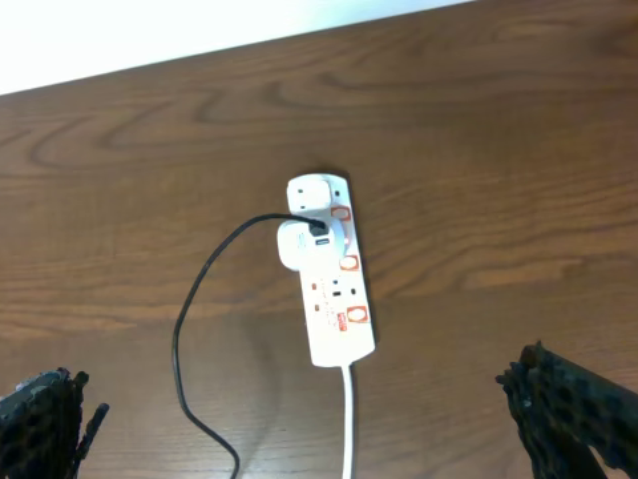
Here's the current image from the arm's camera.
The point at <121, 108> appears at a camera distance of 56.0 cm.
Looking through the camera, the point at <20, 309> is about 50.3 cm away.
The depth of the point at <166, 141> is 54.3 cm.
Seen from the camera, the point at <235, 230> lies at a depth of 50.5 cm.
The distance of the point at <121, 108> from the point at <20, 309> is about 28.9 cm.
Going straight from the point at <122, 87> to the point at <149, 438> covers 44.9 cm.
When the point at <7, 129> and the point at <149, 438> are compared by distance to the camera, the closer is the point at <149, 438>.
